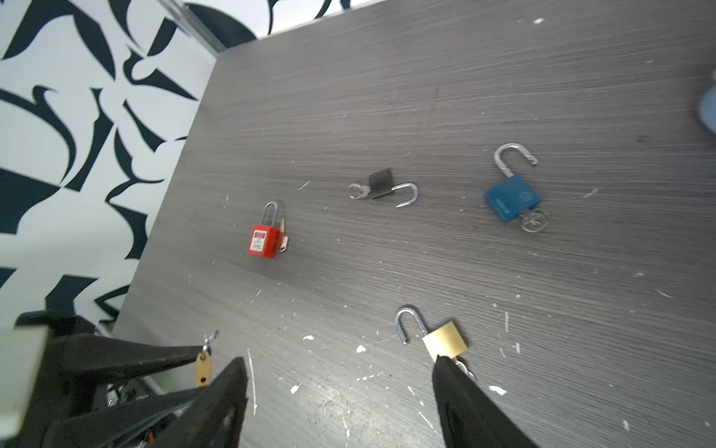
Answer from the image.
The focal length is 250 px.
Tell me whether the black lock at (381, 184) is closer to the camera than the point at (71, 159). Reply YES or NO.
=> YES
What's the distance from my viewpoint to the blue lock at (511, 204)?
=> Seen from the camera, the blue lock at (511, 204) lies at a depth of 0.251 metres.
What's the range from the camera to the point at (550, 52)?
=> The distance from the camera to the point at (550, 52) is 0.287 metres.
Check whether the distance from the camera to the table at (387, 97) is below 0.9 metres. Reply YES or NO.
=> YES
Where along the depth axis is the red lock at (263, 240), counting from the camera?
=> From the viewpoint of this photo, the red lock at (263, 240) is 0.392 metres away.
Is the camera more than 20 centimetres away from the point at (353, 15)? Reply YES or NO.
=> YES
